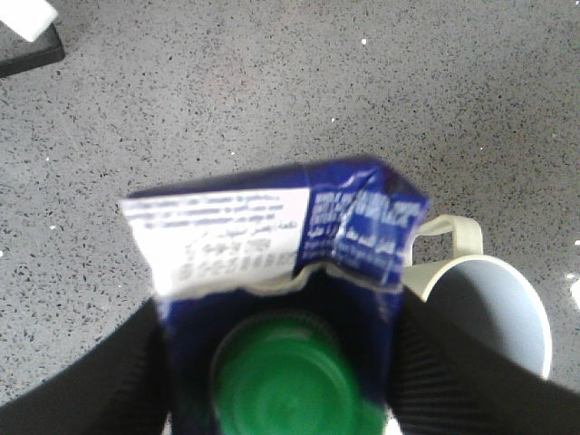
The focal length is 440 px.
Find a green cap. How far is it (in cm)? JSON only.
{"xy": [285, 381], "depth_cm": 8.4}
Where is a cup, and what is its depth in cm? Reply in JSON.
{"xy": [474, 289], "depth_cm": 26.9}
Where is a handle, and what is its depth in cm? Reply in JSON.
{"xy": [468, 240], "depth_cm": 25.4}
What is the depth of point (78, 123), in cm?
29.9
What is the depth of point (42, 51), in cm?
29.3
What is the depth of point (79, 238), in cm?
28.5
